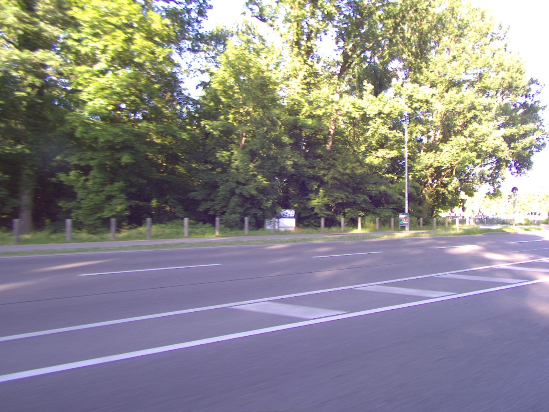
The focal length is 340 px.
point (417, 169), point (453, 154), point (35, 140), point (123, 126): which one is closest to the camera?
point (123, 126)

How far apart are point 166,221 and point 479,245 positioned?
15297 mm

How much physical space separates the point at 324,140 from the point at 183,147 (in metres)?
9.68

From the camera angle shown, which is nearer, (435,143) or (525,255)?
(525,255)

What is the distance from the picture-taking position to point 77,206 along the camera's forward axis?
19.1 metres

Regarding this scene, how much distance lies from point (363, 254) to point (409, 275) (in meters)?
2.72

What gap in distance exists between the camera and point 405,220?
24.1 m

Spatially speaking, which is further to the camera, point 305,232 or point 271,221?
point 271,221

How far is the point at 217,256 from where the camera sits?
8.99 m

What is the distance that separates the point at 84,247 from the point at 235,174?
9.64 meters

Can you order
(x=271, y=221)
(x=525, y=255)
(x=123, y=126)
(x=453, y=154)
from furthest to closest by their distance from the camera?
(x=453, y=154) > (x=271, y=221) > (x=123, y=126) > (x=525, y=255)

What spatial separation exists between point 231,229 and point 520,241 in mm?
13874

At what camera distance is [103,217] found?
57.4 feet

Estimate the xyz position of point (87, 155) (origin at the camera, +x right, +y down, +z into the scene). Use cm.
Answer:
(-894, -234, 1626)

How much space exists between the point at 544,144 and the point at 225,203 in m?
25.4

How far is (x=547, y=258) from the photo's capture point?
403 inches

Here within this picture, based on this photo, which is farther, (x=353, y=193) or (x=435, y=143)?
(x=435, y=143)

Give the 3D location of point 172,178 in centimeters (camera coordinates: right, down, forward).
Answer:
(-579, -151, 1920)

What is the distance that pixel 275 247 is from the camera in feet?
35.9

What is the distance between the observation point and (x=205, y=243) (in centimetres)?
1160

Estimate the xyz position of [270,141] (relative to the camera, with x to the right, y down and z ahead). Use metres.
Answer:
(-0.37, -5.60, 30.76)

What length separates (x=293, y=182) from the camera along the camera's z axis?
2347 cm

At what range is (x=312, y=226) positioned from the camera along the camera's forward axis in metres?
21.4
